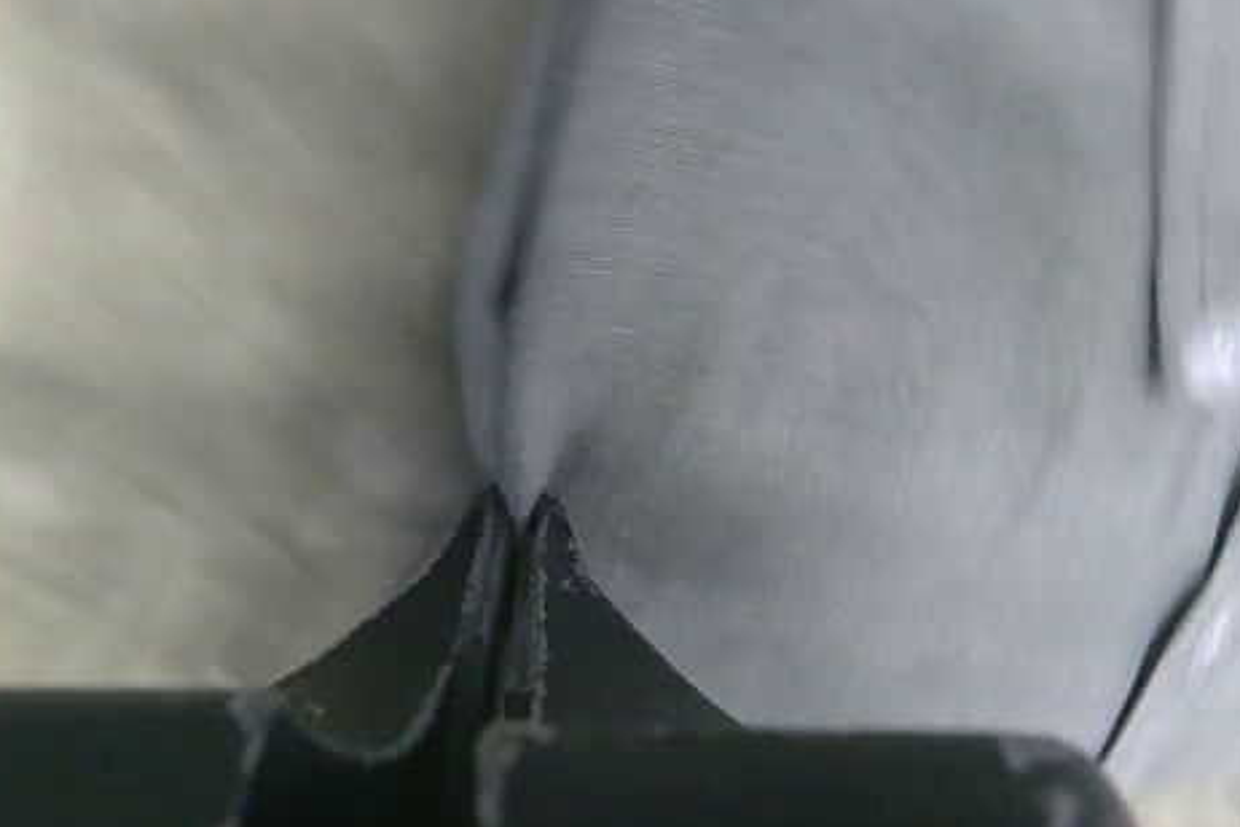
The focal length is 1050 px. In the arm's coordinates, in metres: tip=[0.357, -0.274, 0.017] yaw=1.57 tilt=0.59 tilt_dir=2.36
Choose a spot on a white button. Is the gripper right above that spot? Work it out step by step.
White button: pixel (1222, 358)
Where the gripper would land: (511, 502)
Offset right in the picture ≈ 0.141 m
Offset up in the picture ≈ 0.000 m
Picture right, in the arm's axes = (cos(yaw), sin(yaw)) = (cos(1.57), sin(1.57)) = (0.001, 1.000)
Picture up, in the arm's axes = (-sin(yaw), cos(yaw)) = (-1.000, 0.001)
Move = offset right × picture right + offset up × picture up = 0.141 × (0.001, 1.000) + 0.000 × (-1.000, 0.001) = (0.000, 0.141) m
New position = tip + move = (0.357, -0.274) + (0.000, 0.141) = (0.357, -0.133) m
Length of the move = √(0.000² + 0.141²) = 0.141 m
Lined up (within 0.02 m)? 0.141 ≥ 0.02, so no
